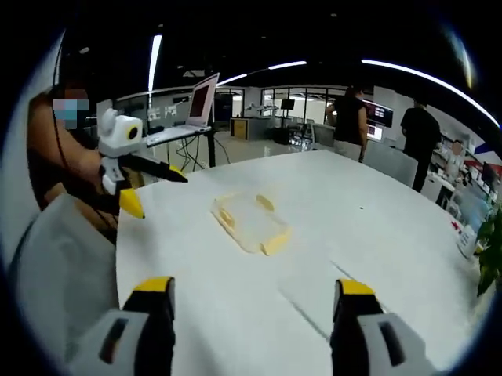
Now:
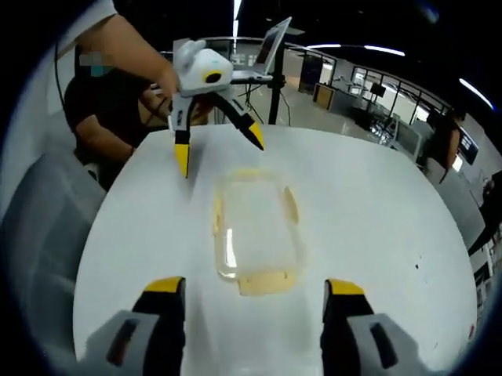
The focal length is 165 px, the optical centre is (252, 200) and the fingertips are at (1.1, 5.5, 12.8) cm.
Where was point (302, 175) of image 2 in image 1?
[261, 188]
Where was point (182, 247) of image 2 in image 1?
[212, 248]
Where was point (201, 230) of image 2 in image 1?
[219, 233]
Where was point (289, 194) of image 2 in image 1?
[260, 197]
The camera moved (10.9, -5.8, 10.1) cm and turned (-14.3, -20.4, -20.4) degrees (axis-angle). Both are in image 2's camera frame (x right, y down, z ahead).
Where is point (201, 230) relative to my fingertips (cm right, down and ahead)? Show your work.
In image 1: (219, 233)
Lens distortion: small
Without the rotation = (219, 233) rotated by (14.3, 20.4, 20.4) degrees = (276, 189)
Parallax in x = 276 - 201 = 75 px
Pixels from centre = 276 - 252 = 24 px
Depth = (focal length * move right - pixels from centre * move ahead) / parallax = (165 * 10.9 - 24 * 10.1) / 75 = (1798.5 - 242.4) / 75 = 1556.1 / 75 = 20.7 cm
Right of the camera ≈ -6.6 cm
Down from the camera ≈ 4.0 cm
Offset = (right, down, depth) - fingertips = (-6.6, 4.0, 20.7) - (1.1, 5.5, 12.8) = (-7.7, -1.5, 7.9) cm
If I closed now, would that point be between the fingertips? no
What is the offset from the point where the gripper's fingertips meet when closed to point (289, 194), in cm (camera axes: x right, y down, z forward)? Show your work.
In image 1: (260, 197)
Lens distortion: small
Without the rotation = (260, 197) rotated by (14.3, 20.4, 20.4) degrees = (332, 168)
Parallax in x = 332 - 289 = 43 px
Pixels from centre = 332 - 252 = 80 px
Depth = (focal length * move right - pixels from centre * move ahead) / parallax = (165 * 10.9 - 80 * 10.1) / 43 = (1798.5 - 808) / 43 = 990.5 / 43 = 23.0 cm
Right of the camera = (x - centre x) * depth / focal length = (289 - 252) * 23.0 / 165 = 5.2 cm
Down from the camera = (y - centre y) * depth / focal length = (194 - 200) * 23.0 / 165 = -0.8 cm
Offset = (right, down, depth) - fingertips = (5.2, -0.8, 23.0) - (1.1, 5.5, 12.8) = (4.1, -6.3, 10.2) cm
If I closed now, would that point be between the fingertips? no
